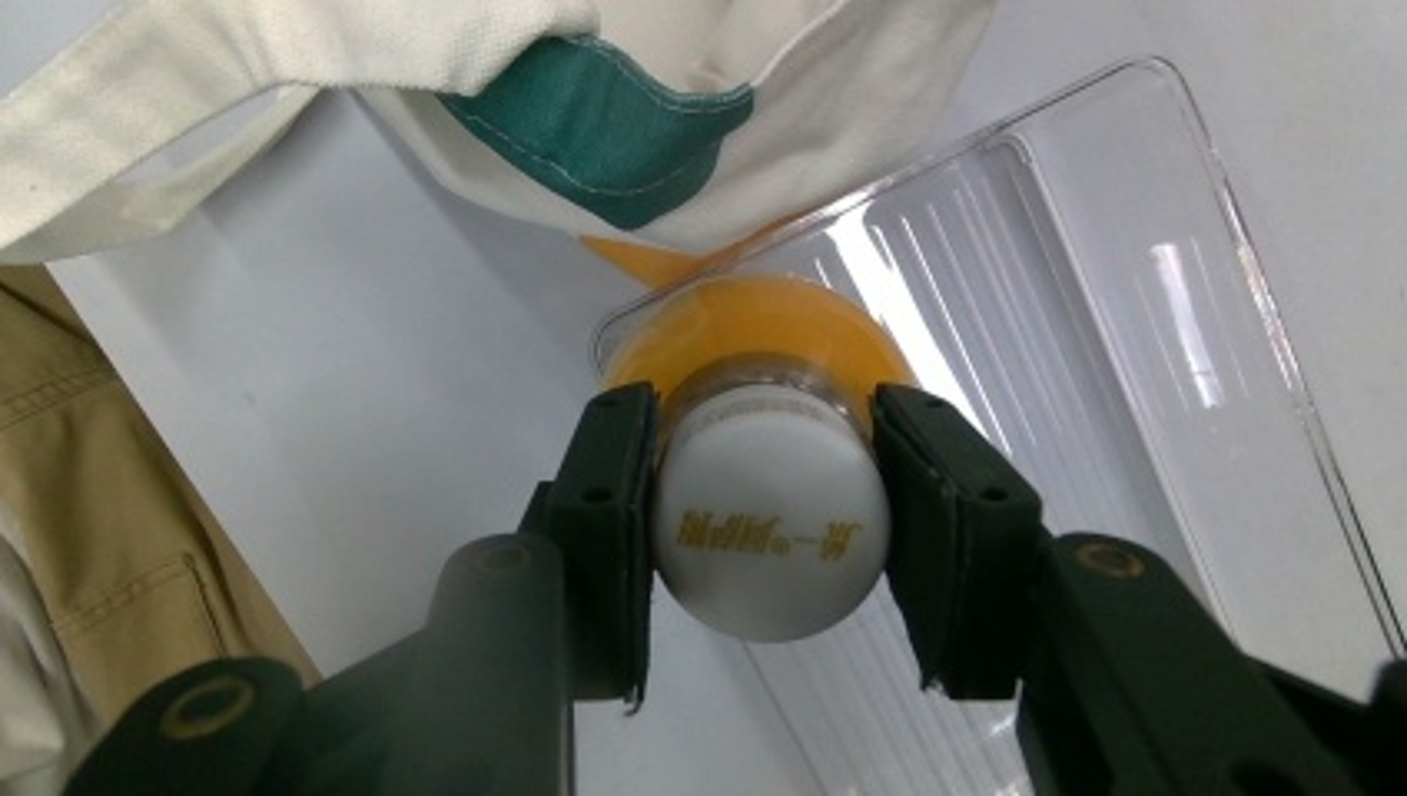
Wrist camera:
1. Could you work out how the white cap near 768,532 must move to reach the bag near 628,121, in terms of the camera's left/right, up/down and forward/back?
Left: 0.021 metres, up: 0.065 metres, forward: 0.041 metres
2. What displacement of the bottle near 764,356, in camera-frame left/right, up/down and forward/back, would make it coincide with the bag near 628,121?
Left: 0.023 metres, up: 0.043 metres, forward: 0.016 metres
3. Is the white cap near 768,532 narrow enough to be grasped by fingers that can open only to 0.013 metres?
No
